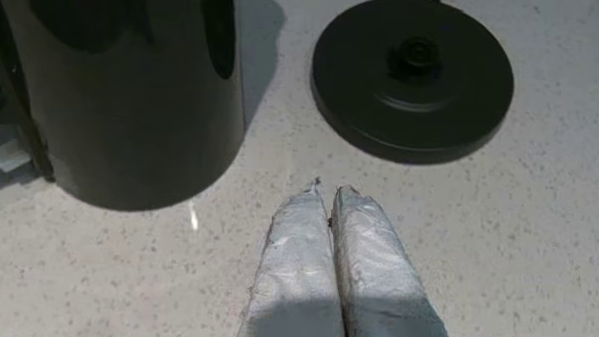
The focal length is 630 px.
Q1. Need depth of the electric kettle seen at (109, 32) from the camera.
[A] 26.4 cm
[B] 79.6 cm
[C] 15.2 cm
[D] 45.8 cm
A1. [A] 26.4 cm

Q2. The spot at pixel (152, 293) or the spot at pixel (402, 80), which one's closer?
[A] the spot at pixel (402, 80)
[B] the spot at pixel (152, 293)
A2. [B] the spot at pixel (152, 293)

Q3. The electric kettle seen at (109, 32) and the spot at pixel (169, 312): distance?
[A] 16.7 cm
[B] 24.3 cm
A3. [A] 16.7 cm

Q4. Which has the larger depth value, the spot at pixel (176, 316) or the spot at pixel (225, 8)?
[A] the spot at pixel (176, 316)
[B] the spot at pixel (225, 8)
A4. [A] the spot at pixel (176, 316)

Q5. For this photo, is the spot at pixel (166, 15) or the spot at pixel (372, 88) closer to the camera?
[A] the spot at pixel (372, 88)
[B] the spot at pixel (166, 15)
A5. [B] the spot at pixel (166, 15)

Q6. Looking at this photo, what's the depth of the spot at pixel (169, 312)?
[A] 22.6 cm
[B] 35.4 cm
[C] 14.4 cm
A6. [B] 35.4 cm

Q7. Estimate how far the spot at pixel (176, 316) lies from the spot at pixel (166, 15) in the physical scene.
[A] 11.3 cm
[B] 17.2 cm
A7. [B] 17.2 cm

